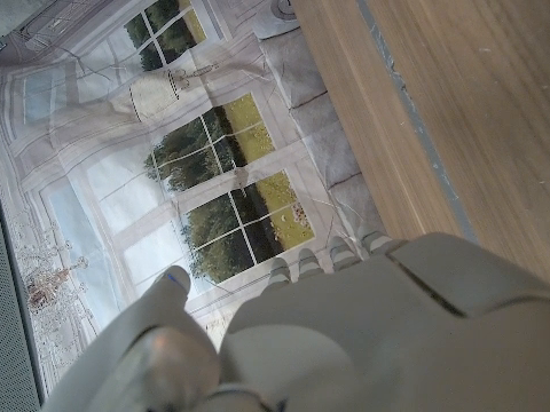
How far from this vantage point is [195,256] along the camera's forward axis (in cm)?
49.7

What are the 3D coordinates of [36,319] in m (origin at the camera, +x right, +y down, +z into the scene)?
(-0.574, 0.252, 0.607)

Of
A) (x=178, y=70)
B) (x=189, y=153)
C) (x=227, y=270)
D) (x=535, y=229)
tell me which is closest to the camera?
(x=535, y=229)

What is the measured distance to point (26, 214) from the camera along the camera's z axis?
615mm

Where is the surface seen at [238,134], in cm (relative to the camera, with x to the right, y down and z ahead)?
(-8.0, -14.5, 56.6)

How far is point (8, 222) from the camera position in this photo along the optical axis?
0.631 meters

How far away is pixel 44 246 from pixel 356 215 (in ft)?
2.344

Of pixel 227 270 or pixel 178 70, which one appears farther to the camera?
pixel 178 70

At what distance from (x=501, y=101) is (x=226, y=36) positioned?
0.627m

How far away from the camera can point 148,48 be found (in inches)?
26.68

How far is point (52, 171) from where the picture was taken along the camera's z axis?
0.602 metres

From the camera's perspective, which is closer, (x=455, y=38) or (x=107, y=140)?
(x=455, y=38)

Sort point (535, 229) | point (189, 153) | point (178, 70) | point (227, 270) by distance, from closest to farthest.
1. point (535, 229)
2. point (227, 270)
3. point (189, 153)
4. point (178, 70)

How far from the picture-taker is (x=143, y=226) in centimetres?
54.0

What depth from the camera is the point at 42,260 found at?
598 millimetres

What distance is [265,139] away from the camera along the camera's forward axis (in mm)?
556

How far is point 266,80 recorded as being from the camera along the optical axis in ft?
1.934

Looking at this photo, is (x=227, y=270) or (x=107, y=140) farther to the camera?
(x=107, y=140)

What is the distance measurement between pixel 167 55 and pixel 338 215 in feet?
1.865

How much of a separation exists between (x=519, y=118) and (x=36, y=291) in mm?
892

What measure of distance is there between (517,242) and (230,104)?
1.774 feet

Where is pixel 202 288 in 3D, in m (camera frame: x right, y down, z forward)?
(-0.140, 0.147, 0.487)

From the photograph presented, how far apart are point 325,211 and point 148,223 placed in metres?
0.370
